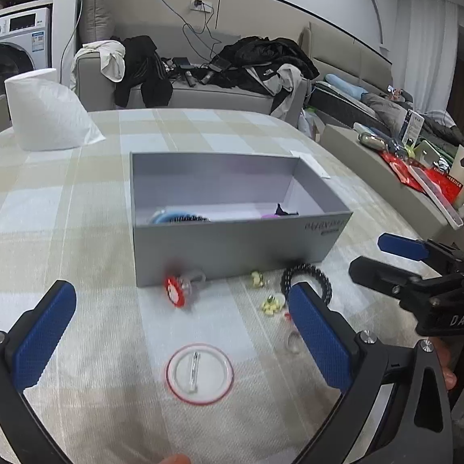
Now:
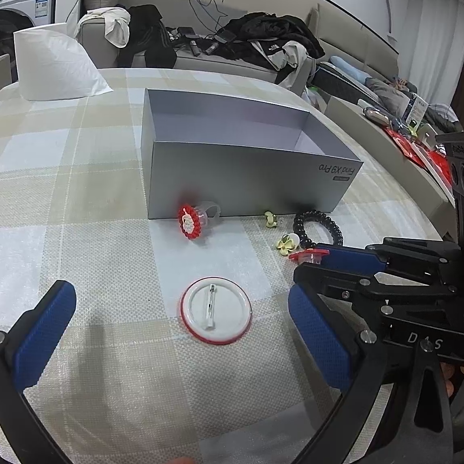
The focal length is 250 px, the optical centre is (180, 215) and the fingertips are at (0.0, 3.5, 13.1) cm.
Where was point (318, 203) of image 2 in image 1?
[307, 255]
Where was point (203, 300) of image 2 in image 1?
[187, 367]
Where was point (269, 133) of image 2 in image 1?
[259, 185]
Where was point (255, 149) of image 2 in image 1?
[238, 222]
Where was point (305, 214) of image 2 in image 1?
[293, 270]
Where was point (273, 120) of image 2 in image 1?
[262, 171]
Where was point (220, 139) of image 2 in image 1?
[207, 199]
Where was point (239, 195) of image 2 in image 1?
[225, 260]
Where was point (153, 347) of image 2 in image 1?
[141, 408]
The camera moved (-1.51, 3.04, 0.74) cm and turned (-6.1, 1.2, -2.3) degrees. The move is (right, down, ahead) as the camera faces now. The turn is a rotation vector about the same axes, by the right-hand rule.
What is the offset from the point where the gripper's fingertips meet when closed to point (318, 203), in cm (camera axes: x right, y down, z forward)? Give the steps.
Match in image 1: (307, 255)
Lens distortion: too large to triangulate
Estimated depth ≈ 20.1 cm
Right of the camera ≈ 12.5 cm
Down from the camera ≈ -1.1 cm
From the fingertips = (right, down, depth) - fingertips = (12.5, -1.1, 20.1) - (0.0, 3.5, 13.1) = (12.5, -4.6, 7.0) cm
Would closing now pinch that exact spot? no
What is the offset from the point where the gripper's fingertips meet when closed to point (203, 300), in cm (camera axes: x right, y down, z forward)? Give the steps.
Match in image 1: (187, 367)
Lens distortion: too large to triangulate
Estimated depth ≈ 13.9 cm
Right of the camera ≈ 1.4 cm
Down from the camera ≈ 5.0 cm
From the fingertips = (right, down, depth) - fingertips = (1.4, 5.0, 13.9) - (0.0, 3.5, 13.1) = (1.4, 1.5, 0.8) cm
Would closing now pinch that exact spot? maybe
